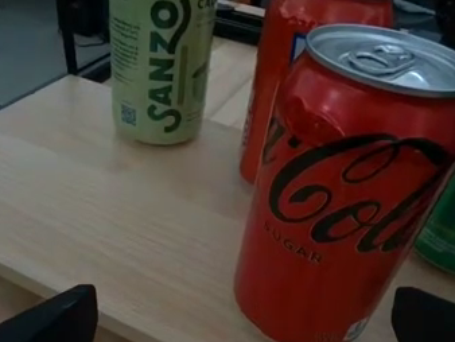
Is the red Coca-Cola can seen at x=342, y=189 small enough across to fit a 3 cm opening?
nope
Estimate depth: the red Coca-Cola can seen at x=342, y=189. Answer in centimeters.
roughly 13.4 cm
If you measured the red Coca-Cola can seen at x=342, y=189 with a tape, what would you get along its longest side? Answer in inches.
roughly 5.1 in
